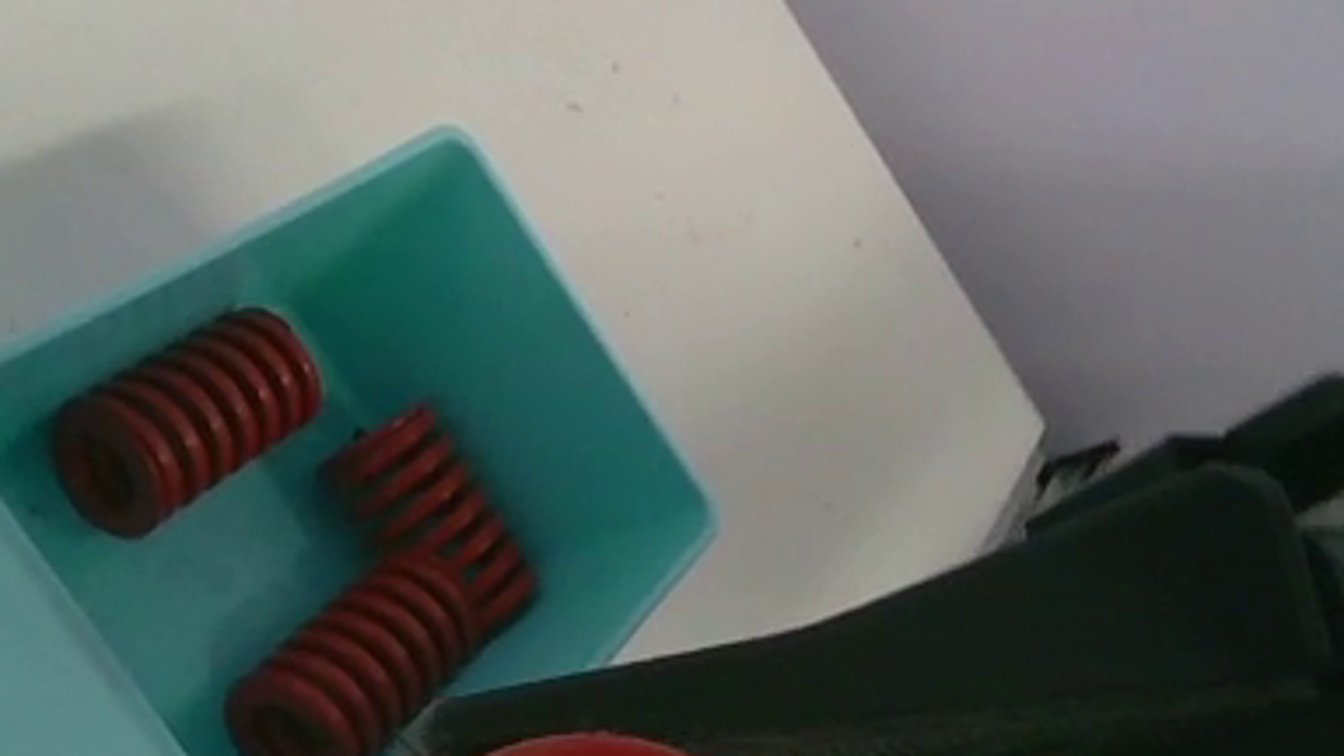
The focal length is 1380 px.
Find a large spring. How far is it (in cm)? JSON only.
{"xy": [407, 481], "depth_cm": 30.3}
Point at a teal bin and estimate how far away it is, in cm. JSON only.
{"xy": [71, 656], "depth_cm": 19.7}
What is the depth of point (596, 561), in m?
0.316
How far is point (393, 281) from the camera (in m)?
0.319
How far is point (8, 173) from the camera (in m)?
0.298
